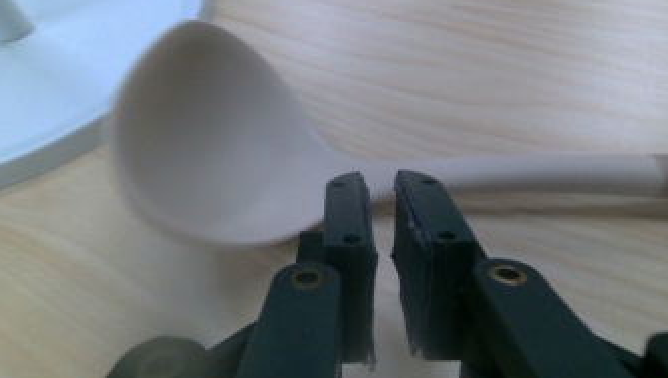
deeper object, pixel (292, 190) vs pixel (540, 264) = pixel (292, 190)
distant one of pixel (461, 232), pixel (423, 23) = pixel (423, 23)
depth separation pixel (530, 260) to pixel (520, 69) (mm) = 51
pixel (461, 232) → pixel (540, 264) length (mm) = 76
